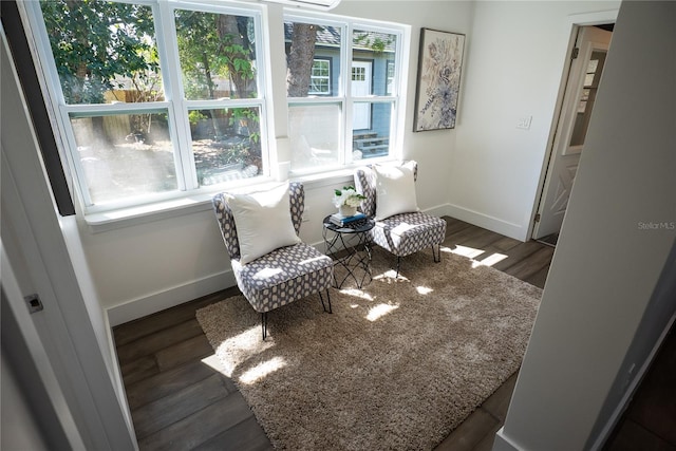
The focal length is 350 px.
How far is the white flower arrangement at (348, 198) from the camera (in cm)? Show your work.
Edge pixels: (333, 198), (366, 198)
Real size ≈ 26.3 cm
Apparent size = 366 - 333 = 33 px
Depth = focal length * real size / apparent size = 350 * 26.3 / 33 = 278.9 cm
